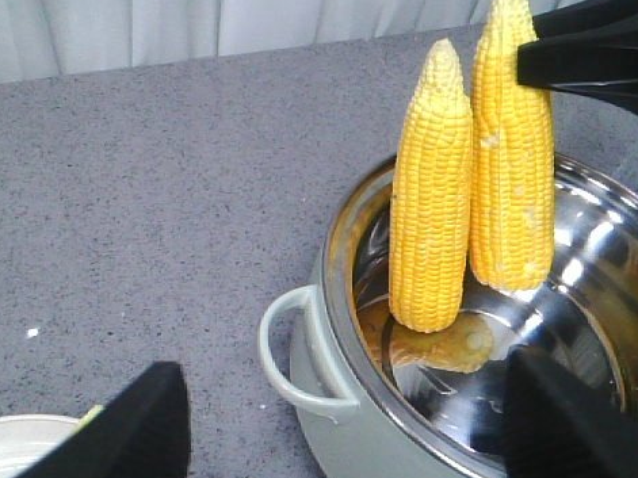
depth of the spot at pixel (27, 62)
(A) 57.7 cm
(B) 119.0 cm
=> (A)
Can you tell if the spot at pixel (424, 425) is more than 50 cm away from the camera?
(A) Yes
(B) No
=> (B)
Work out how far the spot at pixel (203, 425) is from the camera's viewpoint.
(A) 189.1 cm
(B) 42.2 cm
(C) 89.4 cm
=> (B)
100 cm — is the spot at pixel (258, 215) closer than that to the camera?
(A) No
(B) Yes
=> (B)
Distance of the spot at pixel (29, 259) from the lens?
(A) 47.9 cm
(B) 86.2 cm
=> (A)
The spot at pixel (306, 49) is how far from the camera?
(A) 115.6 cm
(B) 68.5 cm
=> (B)
